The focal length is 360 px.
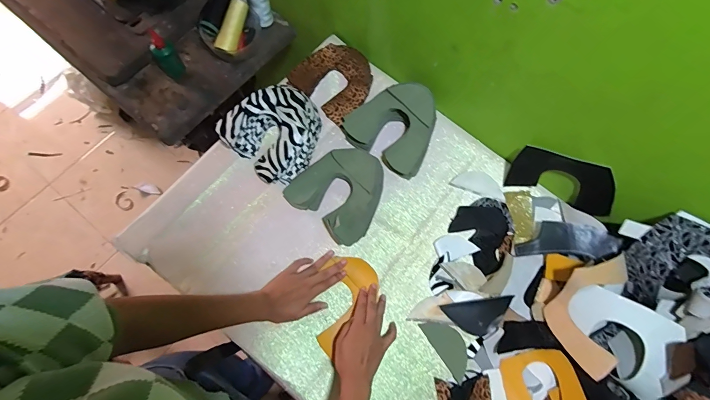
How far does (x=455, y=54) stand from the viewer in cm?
63.9

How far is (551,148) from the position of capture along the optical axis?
0.636m

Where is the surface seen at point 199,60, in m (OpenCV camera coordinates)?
(-0.349, -0.311, 0.811)

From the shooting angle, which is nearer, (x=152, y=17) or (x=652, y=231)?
(x=652, y=231)

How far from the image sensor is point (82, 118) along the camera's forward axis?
4.800ft

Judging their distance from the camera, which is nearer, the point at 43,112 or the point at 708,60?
the point at 708,60

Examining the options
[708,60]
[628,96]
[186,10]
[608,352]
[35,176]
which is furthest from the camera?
[35,176]

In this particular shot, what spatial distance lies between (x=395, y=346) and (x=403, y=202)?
0.265 meters

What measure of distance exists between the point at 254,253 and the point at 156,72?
0.455m

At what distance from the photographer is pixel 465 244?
69.5 centimetres

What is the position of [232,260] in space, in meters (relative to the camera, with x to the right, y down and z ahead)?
(-0.223, 0.110, 0.660)

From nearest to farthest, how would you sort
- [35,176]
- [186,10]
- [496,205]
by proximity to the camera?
[496,205], [186,10], [35,176]

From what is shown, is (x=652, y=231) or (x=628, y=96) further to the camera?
(x=652, y=231)

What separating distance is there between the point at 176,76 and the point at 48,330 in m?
0.635

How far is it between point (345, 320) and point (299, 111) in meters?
0.393

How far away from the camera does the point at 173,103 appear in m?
0.758

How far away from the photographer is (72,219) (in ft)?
4.464

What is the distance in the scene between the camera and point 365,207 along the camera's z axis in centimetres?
68.4

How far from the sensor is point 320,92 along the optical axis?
2.484ft

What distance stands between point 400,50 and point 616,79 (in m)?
0.374

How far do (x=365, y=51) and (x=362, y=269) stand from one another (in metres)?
0.472

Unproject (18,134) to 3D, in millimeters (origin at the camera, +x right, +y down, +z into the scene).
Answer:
(-1324, -256, 1424)

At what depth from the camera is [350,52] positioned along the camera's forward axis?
0.779m
